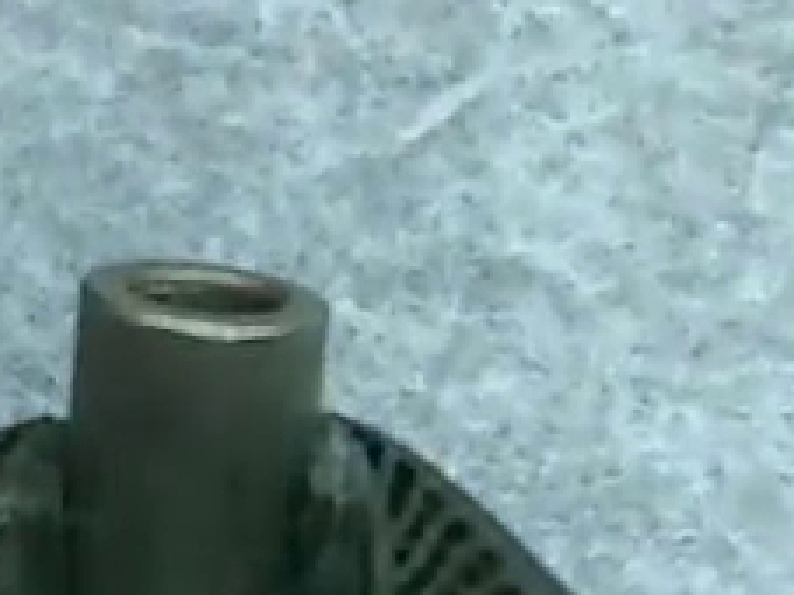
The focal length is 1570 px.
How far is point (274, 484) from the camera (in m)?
0.110
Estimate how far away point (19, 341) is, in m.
0.154
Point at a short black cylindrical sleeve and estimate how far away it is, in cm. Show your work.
Pixel: (176, 530)
Endpoints: (72, 516), (294, 538)
Apparent span = sqrt((294 - 72)^2 + (538 - 516)^2) = 223 px
Actual span: about 1.6 cm
Distance = focal length * actual span / apparent span = 1570 * 1.6 / 223 = 11.3 cm
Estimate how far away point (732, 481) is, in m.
0.152
